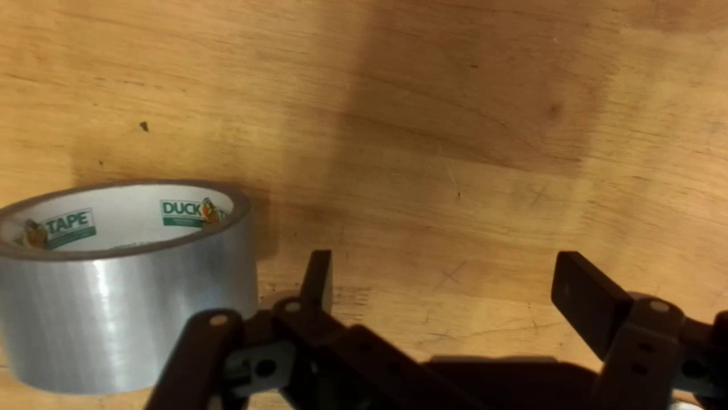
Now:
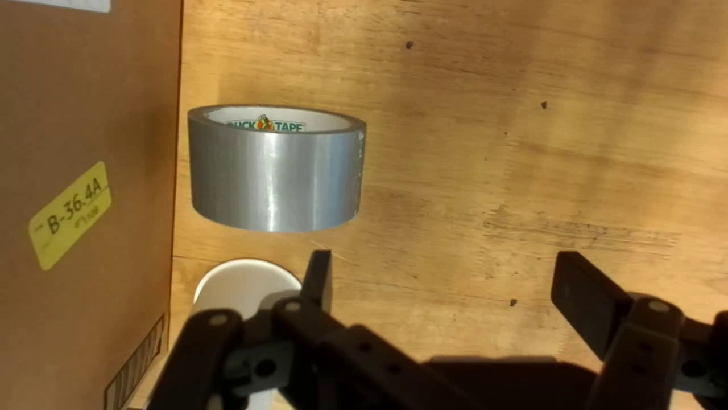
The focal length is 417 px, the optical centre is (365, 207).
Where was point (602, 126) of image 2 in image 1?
[226, 152]
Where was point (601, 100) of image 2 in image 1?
[215, 118]
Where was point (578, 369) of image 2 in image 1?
on the gripper
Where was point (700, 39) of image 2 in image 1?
[325, 42]
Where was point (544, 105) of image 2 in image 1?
[138, 123]
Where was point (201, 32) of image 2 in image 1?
out of view
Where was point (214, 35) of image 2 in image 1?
out of view
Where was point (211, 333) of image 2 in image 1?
on the gripper
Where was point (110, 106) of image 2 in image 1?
out of view
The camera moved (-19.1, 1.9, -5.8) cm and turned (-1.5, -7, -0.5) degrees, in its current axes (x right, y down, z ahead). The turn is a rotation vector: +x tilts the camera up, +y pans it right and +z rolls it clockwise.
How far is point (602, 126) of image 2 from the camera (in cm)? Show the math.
In image 1: (226, 152)
Lens distortion: small
Corrected for the turn = (226, 152) rotated by (1.5, 7, 0.5) degrees = (281, 142)
Shift in x = 281 - 602 = -321 px
Pixels from centre = 281 - 365 = -84 px
Depth = (focal length × move right - pixels from centre × move ahead) / shift = (417 × (-19.1) - (-84) × (-5.8)) / (-321) = (-7964.7 - 487.2) / (-321) = -8451.9 / (-321) = 26.3 cm
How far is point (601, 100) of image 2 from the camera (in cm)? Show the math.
In image 1: (215, 118)
Lens distortion: small
Corrected for the turn = (215, 118) rotated by (1.5, 7, 0.5) degrees = (270, 109)
Shift in x = 270 - 601 = -331 px
Pixels from centre = 270 - 365 = -95 px
Depth = (focal length × move right - pixels from centre × move ahead) / shift = (417 × (-19.1) - (-95) × (-5.8)) / (-331) = (-7964.7 - 551) / (-331) = -8515.7 / (-331) = 25.7 cm
